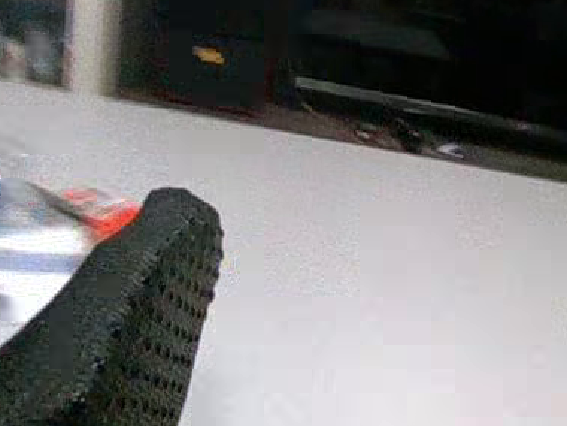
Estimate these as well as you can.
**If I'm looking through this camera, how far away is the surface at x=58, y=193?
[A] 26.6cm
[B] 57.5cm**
[B]

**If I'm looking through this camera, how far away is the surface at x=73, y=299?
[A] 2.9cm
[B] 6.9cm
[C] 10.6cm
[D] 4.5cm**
[B]

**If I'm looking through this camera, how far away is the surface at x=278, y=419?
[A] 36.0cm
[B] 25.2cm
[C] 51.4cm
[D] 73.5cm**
[A]

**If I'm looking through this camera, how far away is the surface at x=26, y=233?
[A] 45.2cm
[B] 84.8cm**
[A]

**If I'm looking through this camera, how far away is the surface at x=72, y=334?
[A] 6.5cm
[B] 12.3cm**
[A]

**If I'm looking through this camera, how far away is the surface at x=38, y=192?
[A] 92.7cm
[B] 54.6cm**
[B]

